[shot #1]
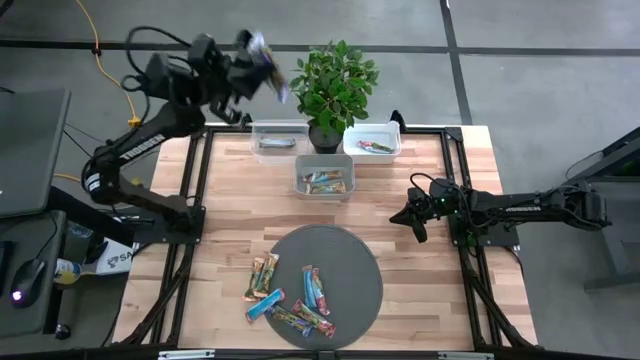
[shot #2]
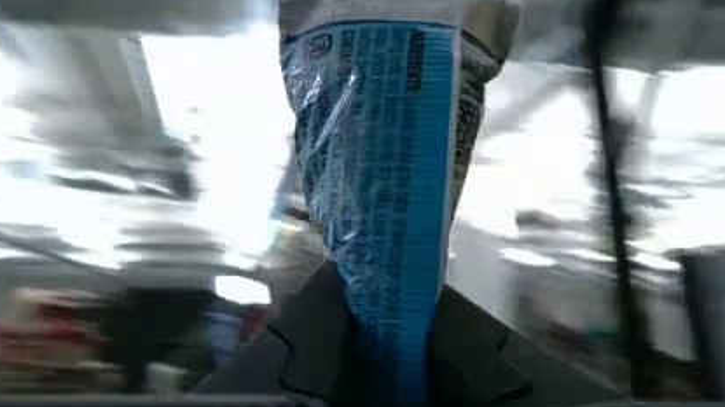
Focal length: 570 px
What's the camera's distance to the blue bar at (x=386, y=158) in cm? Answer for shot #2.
About 7.8 centimetres.
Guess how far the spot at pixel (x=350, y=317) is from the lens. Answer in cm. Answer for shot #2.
Somewhere near 8.0 centimetres.
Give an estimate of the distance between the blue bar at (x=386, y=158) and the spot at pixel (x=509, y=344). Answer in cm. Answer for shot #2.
About 2.9 centimetres apart.
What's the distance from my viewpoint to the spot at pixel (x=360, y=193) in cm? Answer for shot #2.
7.8 centimetres, roughly.
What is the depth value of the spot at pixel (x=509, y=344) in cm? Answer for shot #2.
That's 7.3 centimetres.
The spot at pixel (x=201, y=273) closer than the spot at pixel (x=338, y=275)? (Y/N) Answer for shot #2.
N
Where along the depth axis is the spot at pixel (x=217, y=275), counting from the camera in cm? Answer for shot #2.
The depth is 420.0 centimetres.
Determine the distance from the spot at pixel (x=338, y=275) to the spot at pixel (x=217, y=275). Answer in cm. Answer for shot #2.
Straight line: 428.2 centimetres.
